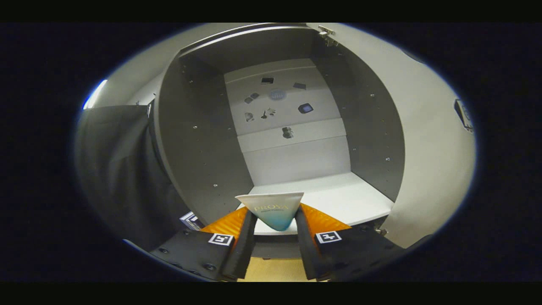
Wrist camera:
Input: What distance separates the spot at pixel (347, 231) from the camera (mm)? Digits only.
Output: 75
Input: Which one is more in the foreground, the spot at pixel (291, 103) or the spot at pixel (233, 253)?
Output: spot at pixel (233, 253)
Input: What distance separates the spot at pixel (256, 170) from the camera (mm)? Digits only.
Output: 517
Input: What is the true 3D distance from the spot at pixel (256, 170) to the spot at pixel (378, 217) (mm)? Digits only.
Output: 432
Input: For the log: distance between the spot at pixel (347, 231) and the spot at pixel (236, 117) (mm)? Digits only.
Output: 515
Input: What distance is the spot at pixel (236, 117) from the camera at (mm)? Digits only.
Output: 491
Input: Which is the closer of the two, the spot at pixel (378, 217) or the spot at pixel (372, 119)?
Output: spot at pixel (378, 217)
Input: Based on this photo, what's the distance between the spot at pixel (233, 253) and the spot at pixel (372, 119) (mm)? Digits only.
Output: 338
